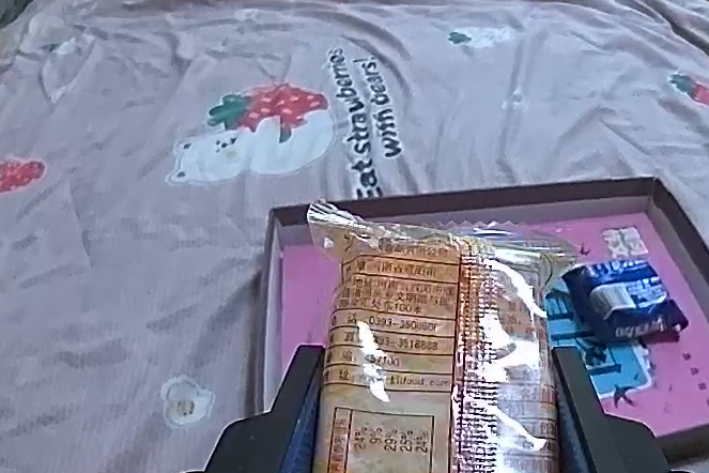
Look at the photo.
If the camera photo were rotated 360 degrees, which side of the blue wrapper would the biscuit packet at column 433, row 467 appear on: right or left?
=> left
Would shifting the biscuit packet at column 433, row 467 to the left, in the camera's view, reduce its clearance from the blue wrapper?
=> no
